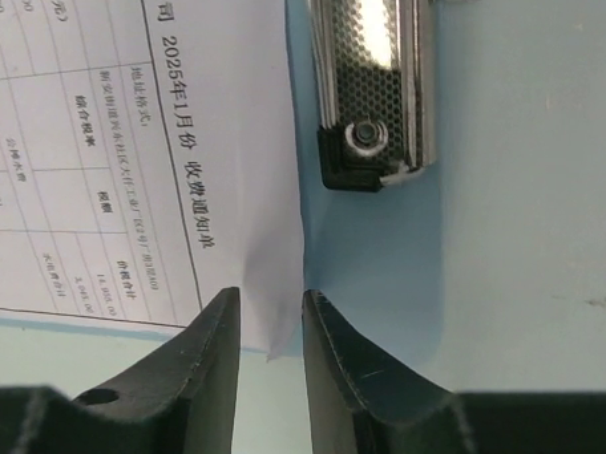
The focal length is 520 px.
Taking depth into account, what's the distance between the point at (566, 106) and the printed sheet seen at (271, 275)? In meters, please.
Approximately 0.096 m.
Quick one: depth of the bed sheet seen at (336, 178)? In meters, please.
Not in view.
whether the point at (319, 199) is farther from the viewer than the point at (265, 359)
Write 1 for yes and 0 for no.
0
